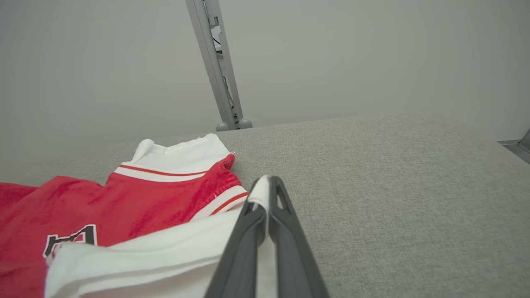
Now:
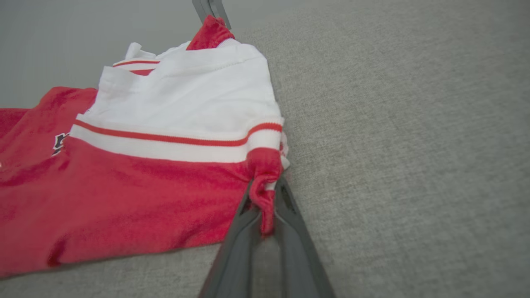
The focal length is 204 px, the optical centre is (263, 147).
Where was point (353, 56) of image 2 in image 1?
[342, 236]
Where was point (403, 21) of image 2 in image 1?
[389, 200]
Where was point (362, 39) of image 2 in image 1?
[352, 214]
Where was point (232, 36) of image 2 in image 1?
[238, 180]
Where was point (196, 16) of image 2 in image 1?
[210, 93]
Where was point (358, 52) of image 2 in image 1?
[346, 232]
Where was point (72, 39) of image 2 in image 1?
[89, 88]
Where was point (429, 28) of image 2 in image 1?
[410, 218]
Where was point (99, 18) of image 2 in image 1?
[120, 77]
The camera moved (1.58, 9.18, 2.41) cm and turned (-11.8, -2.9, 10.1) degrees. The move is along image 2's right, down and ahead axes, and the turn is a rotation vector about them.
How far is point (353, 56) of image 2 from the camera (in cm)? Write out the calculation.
Match in image 1: (342, 236)
Lens distortion: small
With the camera's turn undone = (342, 236) rotated by (11.8, 2.9, -10.1) degrees = (359, 176)
Disparity in y = 176 - 56 = 120 px
Pixels from centre = 176 - 147 = 29 px
Depth = (focal length * move down - pixels from centre * move ahead) / disparity = (204 * 9.18 - 29 * 2.41) / 120 = (1872.72 - 69.89) / 120 = 1802.83 / 120 = 15.0 cm
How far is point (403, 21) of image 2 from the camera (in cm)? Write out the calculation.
Match in image 1: (389, 200)
Lens distortion: too large to triangulate
Depth ~ 16.2 cm
